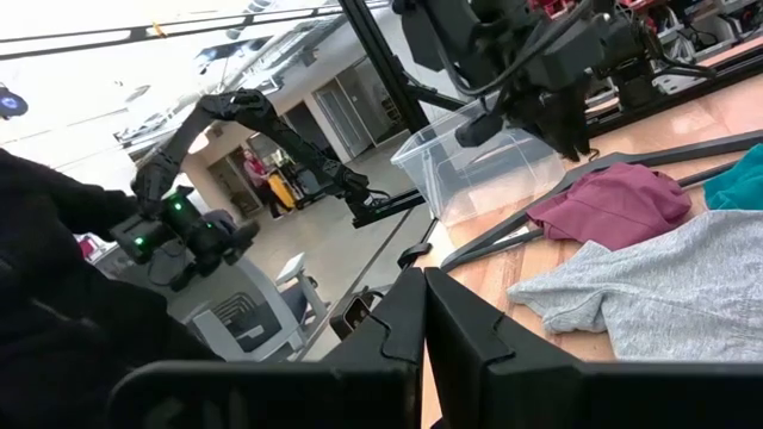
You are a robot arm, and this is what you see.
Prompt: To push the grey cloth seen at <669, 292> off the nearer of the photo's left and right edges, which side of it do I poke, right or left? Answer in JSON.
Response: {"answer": "left"}

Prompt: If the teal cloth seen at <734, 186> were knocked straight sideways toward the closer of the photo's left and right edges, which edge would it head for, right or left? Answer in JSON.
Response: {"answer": "right"}

